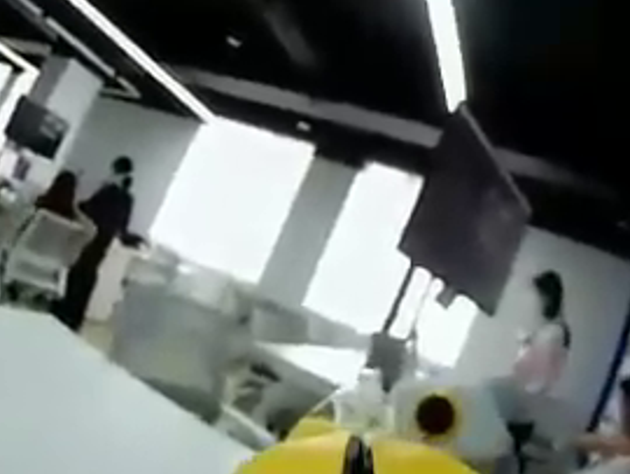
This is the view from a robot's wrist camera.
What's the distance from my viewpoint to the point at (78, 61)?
~5667 millimetres
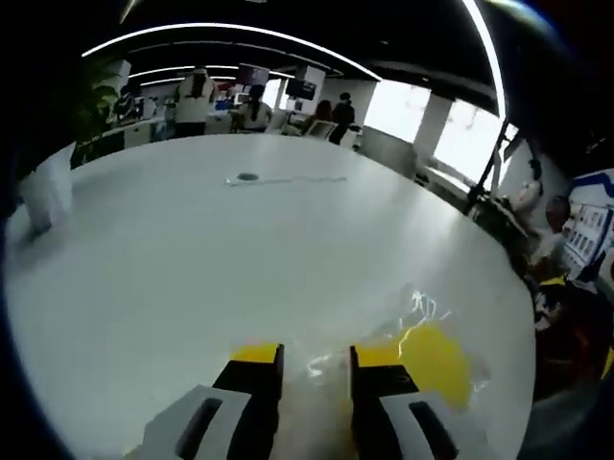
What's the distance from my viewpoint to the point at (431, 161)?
~3714 millimetres
